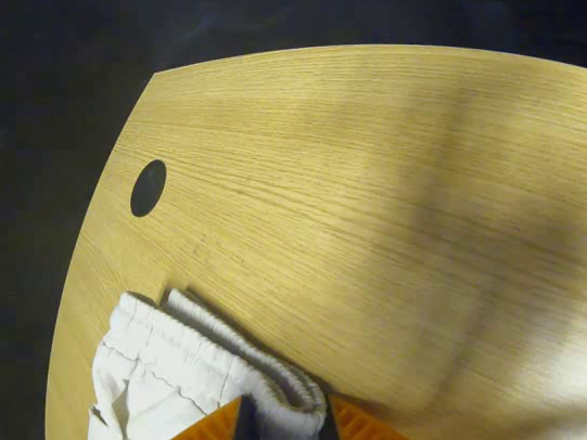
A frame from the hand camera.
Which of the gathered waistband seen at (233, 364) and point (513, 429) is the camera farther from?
the gathered waistband seen at (233, 364)

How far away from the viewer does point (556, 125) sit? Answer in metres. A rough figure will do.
0.11 metres

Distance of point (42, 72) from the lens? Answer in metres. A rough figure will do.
0.28 metres

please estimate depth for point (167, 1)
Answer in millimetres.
323 millimetres

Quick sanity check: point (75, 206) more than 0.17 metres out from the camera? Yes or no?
yes

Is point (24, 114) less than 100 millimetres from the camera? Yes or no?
no

